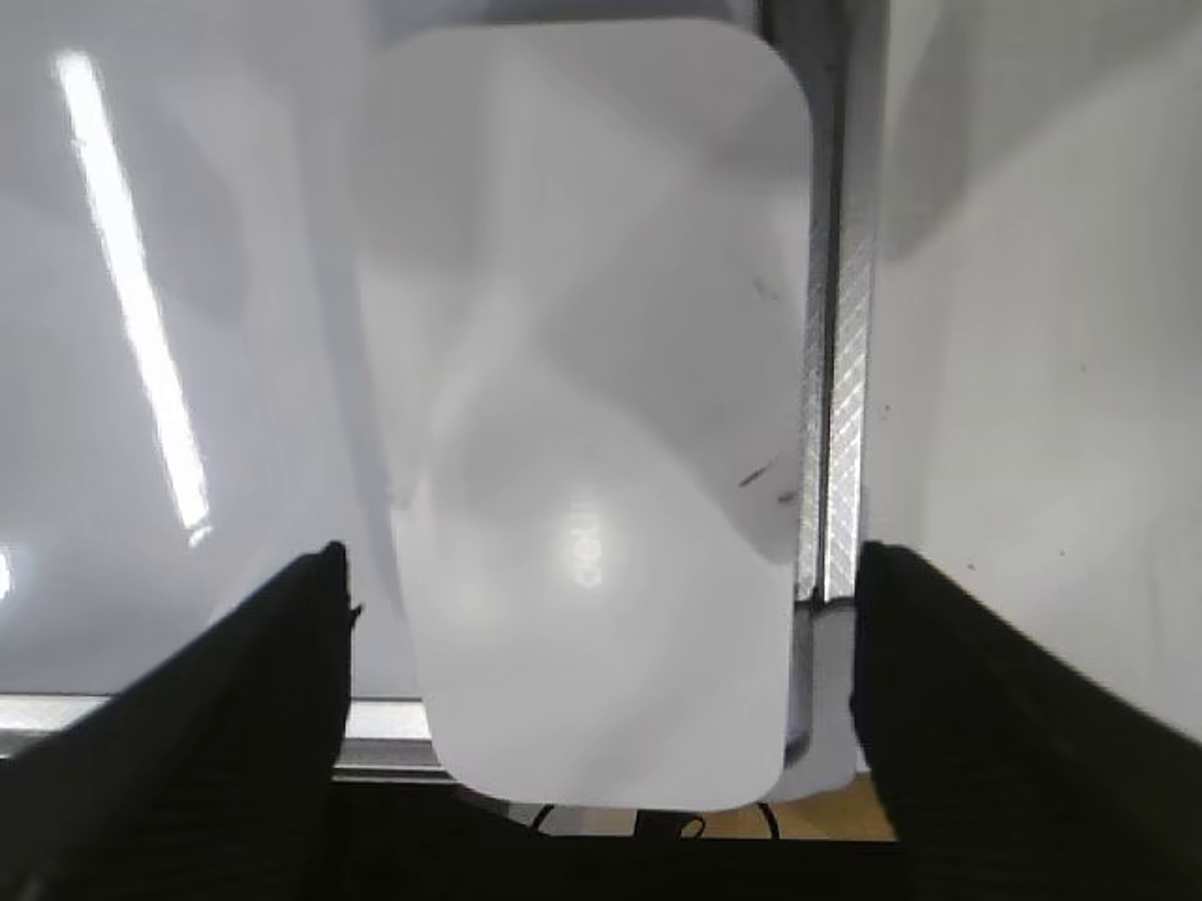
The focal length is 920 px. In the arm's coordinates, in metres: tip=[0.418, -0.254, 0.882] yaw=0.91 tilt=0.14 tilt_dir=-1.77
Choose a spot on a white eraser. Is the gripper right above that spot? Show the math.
White eraser: pixel (590, 413)
Going straight down, the gripper lands at: (607, 537)
Gap right in the image: about -0.003 m
Gap up in the image: about 0.020 m
Image right, in the arm's axes = (cos(yaw), sin(yaw)) = (cos(0.91), sin(0.91)) = (0.614, 0.790)
Image up, in the arm's axes = (-sin(yaw), cos(yaw)) = (-0.790, 0.614)
Move = gap right * image right + gap up * image up = -0.003 * (0.614, 0.790) + 0.020 * (-0.790, 0.614) = (-0.018, 0.010) m
New position = tip + move = (0.418, -0.254) + (-0.018, 0.010) = (0.400, -0.244) m
Distance to move = sqrt((-0.018)^2 + 0.010^2) = 0.021 m
Lined up (within 0.02 m)? 0.021 >= 0.02, so no
